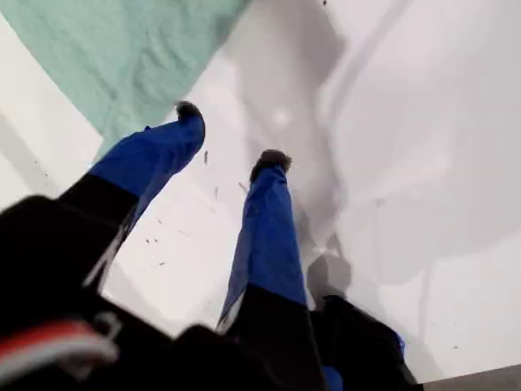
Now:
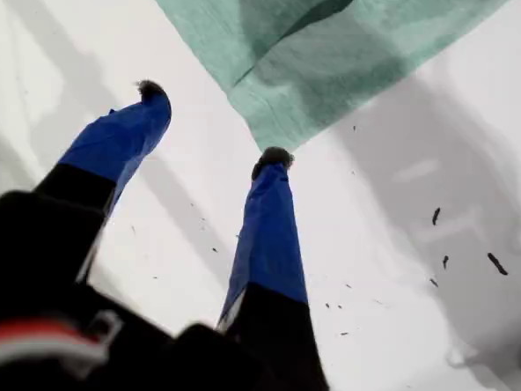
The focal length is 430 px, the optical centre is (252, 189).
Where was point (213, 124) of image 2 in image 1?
[34, 84]
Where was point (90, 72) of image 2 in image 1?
out of view
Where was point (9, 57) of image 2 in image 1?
out of view
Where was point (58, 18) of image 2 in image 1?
out of view
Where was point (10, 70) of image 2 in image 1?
out of view
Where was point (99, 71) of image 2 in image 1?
out of view
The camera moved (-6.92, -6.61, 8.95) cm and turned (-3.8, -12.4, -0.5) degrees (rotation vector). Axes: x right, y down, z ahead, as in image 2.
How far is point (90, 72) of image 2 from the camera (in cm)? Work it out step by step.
Same point in image 1: out of view, so can't triangulate
Depth ≈ 30.0 cm
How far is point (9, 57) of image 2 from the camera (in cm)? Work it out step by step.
Same point in image 1: out of view, so can't triangulate
Depth ≈ 33.1 cm
